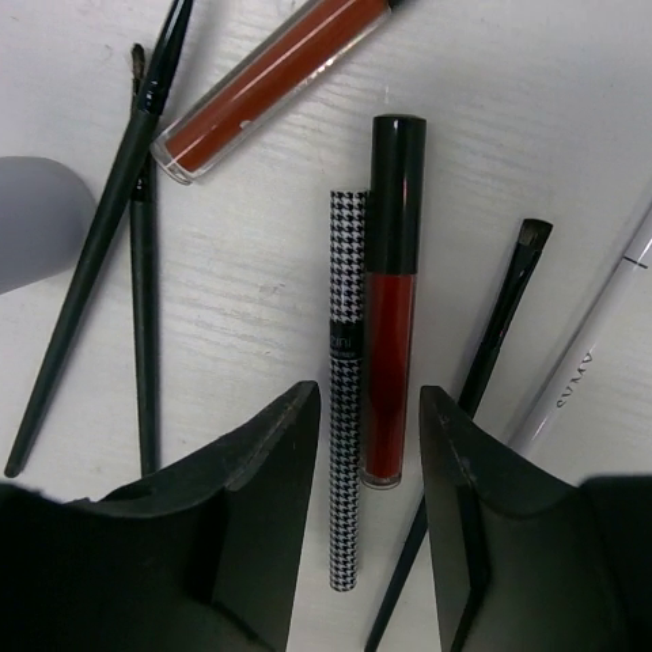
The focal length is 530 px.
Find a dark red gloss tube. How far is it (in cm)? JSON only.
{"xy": [398, 135], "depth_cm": 12.4}
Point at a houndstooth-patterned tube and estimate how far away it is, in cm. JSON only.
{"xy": [347, 204], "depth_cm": 13.2}
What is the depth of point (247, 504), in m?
0.080
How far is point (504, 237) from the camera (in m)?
0.143
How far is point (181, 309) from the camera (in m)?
0.151
